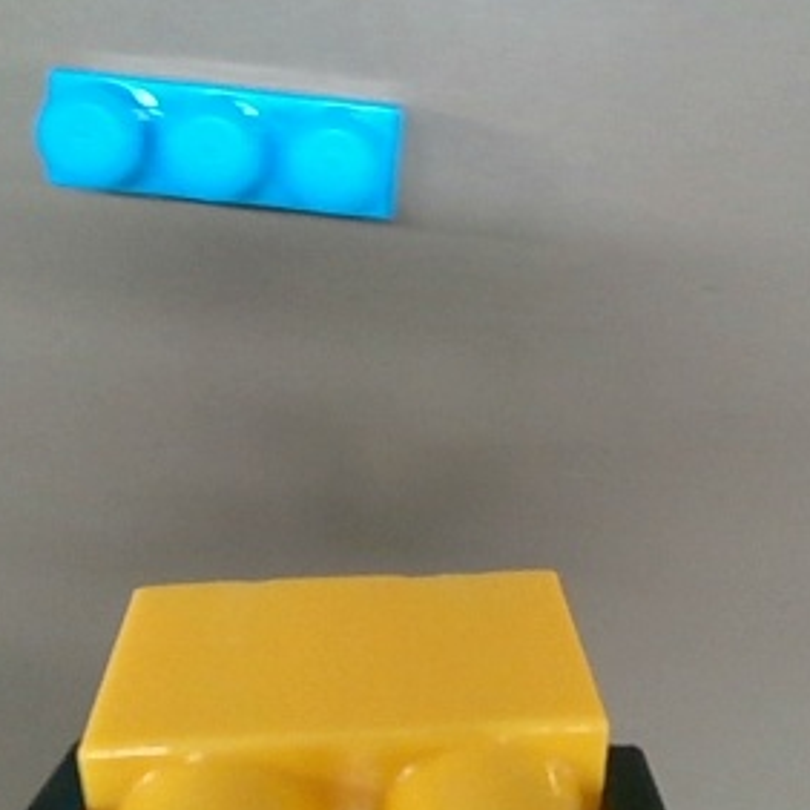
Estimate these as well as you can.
From the lens, the blue brick is about 0.288 m away.
The blue brick is approximately 0.031 m in width.
A ruler laid along the blue brick would read about 0.094 m.
Judging by eye, the small orange-yellow plastic two-stud block is 0.130 m from the camera.
